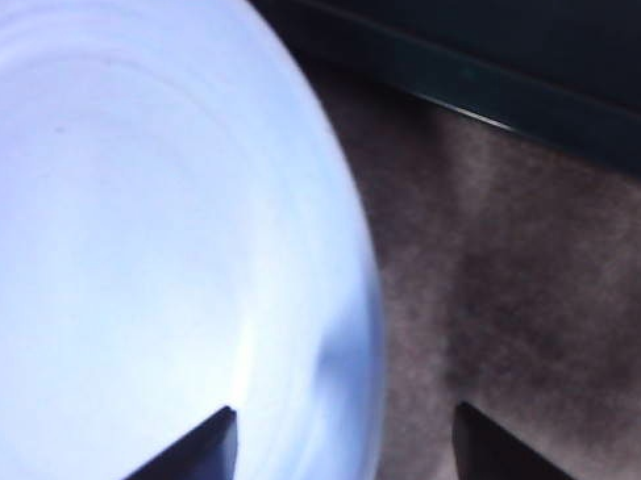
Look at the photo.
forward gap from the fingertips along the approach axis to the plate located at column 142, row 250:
43mm
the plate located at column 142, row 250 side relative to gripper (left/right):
left
